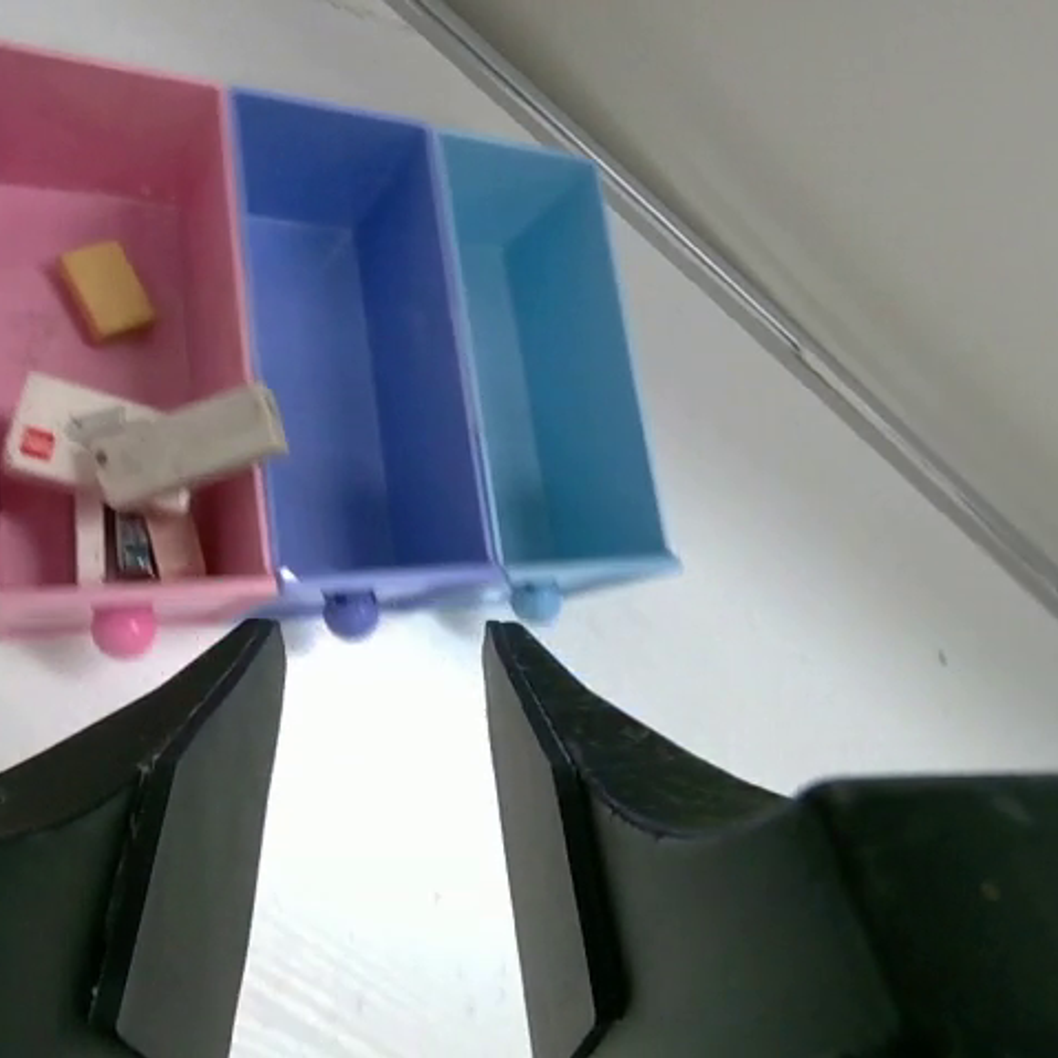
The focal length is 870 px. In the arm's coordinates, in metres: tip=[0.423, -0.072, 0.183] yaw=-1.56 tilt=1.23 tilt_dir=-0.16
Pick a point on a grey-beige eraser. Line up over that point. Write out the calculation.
Grey-beige eraser: pixel (193, 442)
Where the gripper would land: (181, 721)
Gap right in the image ≈ -0.017 m
Gap up in the image ≈ 0.070 m
Image right, in the arm's axes = (cos(yaw), sin(yaw)) = (cos(-1.56), sin(-1.56)) = (0.011, -1.000)
Image up, in the arm's axes = (-sin(yaw), cos(yaw)) = (1.000, 0.011)
Move = gap right × image right + gap up × image up = -0.017 × (0.011, -1.000) + 0.070 × (1.000, 0.011) = (0.070, 0.018) m
Target = tip + move = (0.423, -0.072) + (0.070, 0.018) = (0.493, -0.054) m
Length of the move = √(0.070² + 0.018²) = 0.072 m
Lined up before moving (within 0.02 m)? 0.072 ≥ 0.02, so no
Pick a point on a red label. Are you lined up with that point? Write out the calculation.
Red label: pixel (40, 434)
Where the gripper would land: (181, 721)
Gap right in the image ≈ -0.057 m
Gap up in the image ≈ 0.077 m
Image right, in the arm's axes = (cos(yaw), sin(yaw)) = (cos(-1.56), sin(-1.56)) = (0.011, -1.000)
Image up, in the arm's axes = (-sin(yaw), cos(yaw)) = (1.000, 0.011)
Move = gap right × image right + gap up × image up = -0.057 × (0.011, -1.000) + 0.077 × (1.000, 0.011) = (0.076, 0.058) m
Target = tip + move = (0.423, -0.072) + (0.076, 0.058) = (0.499, -0.014) m
Length of the move = √(0.076² + 0.058²) = 0.096 m
Lined up (within 0.02 m)? 0.096 ≥ 0.02, so no
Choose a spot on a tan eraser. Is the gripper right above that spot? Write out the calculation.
Tan eraser: pixel (107, 288)
Where the gripper would land: (181, 721)
Gap right in the image ≈ -0.041 m
Gap up in the image ≈ 0.145 m
Image right, in the arm's axes = (cos(yaw), sin(yaw)) = (cos(-1.56), sin(-1.56)) = (0.011, -1.000)
Image up, in the arm's axes = (-sin(yaw), cos(yaw)) = (1.000, 0.011)
Move = gap right × image right + gap up × image up = -0.041 × (0.011, -1.000) + 0.145 × (1.000, 0.011) = (0.145, 0.043) m
Target = tip + move = (0.423, -0.072) + (0.145, 0.043) = (0.568, -0.029) m
Length of the move = √(0.145² + 0.043²) = 0.151 m
Lined up (within 0.02 m)? 0.151 ≥ 0.02, so no
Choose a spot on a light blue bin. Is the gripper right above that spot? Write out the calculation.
Light blue bin: pixel (555, 354)
Where the gripper would land: (181, 721)
Gap right in the image ≈ 0.137 m
Gap up in the image ≈ 0.156 m
Image right, in the arm's axes = (cos(yaw), sin(yaw)) = (cos(-1.56), sin(-1.56)) = (0.011, -1.000)
Image up, in the arm's axes = (-sin(yaw), cos(yaw)) = (1.000, 0.011)
Move = gap right × image right + gap up × image up = 0.137 × (0.011, -1.000) + 0.156 × (1.000, 0.011) = (0.158, -0.135) m
Target = tip + move = (0.423, -0.072) + (0.158, -0.135) = (0.581, -0.207) m
Length of the move = √(0.158² + (-0.135)²) = 0.208 m
Lined up (within 0.02 m)? 0.208 ≥ 0.02, so no
